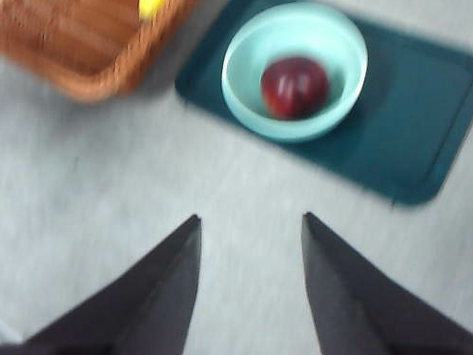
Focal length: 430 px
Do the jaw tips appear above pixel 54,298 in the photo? Yes.
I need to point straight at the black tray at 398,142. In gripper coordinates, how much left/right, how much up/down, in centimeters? Right by 12.7 cm; down by 7.7 cm.
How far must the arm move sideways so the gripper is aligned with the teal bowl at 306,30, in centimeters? Right by 5.1 cm.
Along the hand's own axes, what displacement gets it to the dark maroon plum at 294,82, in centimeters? Right by 3.6 cm; down by 2.3 cm; forward by 23.6 cm.
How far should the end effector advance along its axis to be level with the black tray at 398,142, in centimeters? 23.6 cm.
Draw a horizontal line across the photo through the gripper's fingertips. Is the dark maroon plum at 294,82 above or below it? Above.
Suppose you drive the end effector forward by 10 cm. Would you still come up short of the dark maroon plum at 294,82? Yes.
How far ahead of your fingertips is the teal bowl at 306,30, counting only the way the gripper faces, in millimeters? 291 mm.
